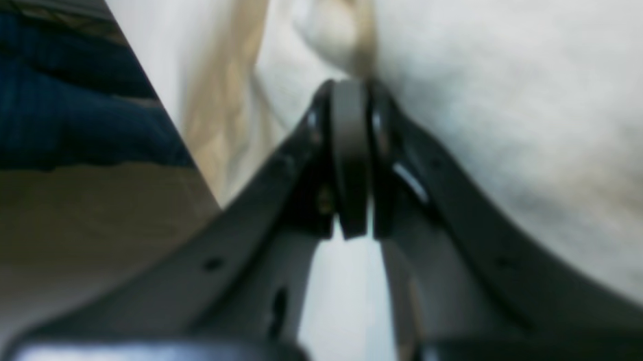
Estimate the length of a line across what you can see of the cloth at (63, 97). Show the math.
Physical size ≈ 27.2 cm
Endpoints: (61, 27), (65, 165)
Apparent size = sqrt((65 - 61)^2 + (165 - 27)^2) = 138 px
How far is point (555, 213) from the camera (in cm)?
9.9
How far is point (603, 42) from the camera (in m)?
0.092
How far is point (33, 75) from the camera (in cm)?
68.6
